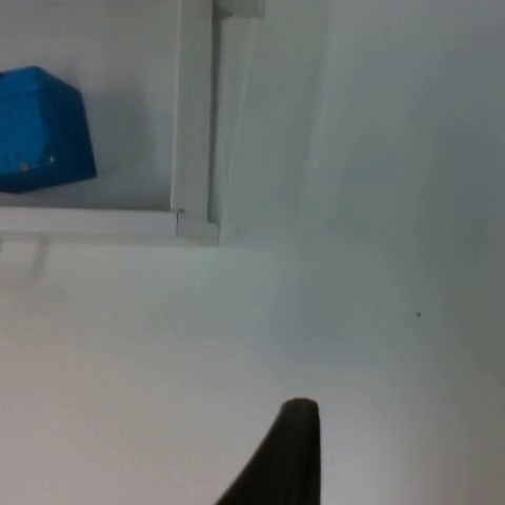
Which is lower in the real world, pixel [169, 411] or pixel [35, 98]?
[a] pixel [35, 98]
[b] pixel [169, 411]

b

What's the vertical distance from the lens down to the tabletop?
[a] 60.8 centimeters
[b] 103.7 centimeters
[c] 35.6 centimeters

c

